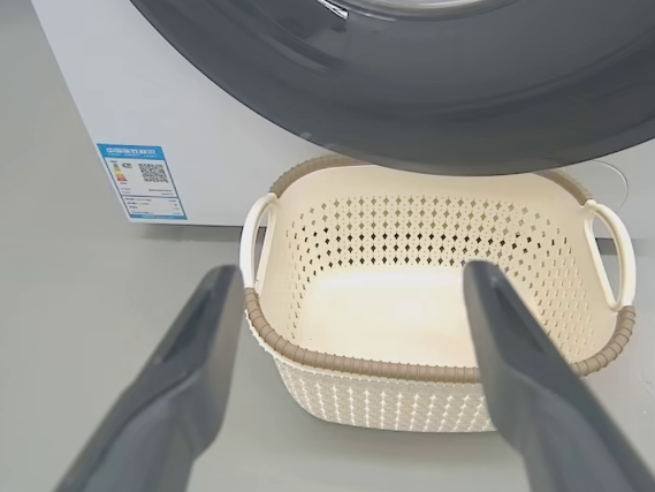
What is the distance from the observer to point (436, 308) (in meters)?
0.560

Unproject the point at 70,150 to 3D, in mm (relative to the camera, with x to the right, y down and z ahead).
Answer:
(-336, -126, 741)

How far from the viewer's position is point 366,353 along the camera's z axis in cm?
52.7

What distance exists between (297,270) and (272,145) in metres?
0.118

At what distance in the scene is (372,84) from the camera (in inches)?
13.68

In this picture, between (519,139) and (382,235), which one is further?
(382,235)

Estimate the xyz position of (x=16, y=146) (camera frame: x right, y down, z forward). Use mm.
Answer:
(-412, -132, 749)

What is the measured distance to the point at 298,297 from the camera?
0.537 meters

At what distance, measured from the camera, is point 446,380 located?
353 millimetres

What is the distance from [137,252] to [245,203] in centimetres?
14.2

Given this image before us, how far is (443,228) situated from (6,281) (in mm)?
460

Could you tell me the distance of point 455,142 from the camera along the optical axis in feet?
1.111

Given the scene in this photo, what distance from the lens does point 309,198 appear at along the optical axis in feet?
1.642

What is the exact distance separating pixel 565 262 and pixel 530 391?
0.451m

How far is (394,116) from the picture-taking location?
349 mm

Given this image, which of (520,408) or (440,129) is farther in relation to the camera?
(440,129)

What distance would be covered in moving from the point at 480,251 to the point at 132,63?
36.6 cm

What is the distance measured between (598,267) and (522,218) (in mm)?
105

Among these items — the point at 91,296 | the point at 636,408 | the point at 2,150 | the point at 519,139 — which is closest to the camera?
the point at 519,139

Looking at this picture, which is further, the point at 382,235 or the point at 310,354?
the point at 382,235

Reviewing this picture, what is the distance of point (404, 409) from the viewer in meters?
0.407

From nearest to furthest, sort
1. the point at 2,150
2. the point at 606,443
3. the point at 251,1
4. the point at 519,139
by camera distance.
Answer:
1. the point at 606,443
2. the point at 519,139
3. the point at 251,1
4. the point at 2,150

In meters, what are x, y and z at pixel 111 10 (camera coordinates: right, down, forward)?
(-0.166, -0.182, 0.429)
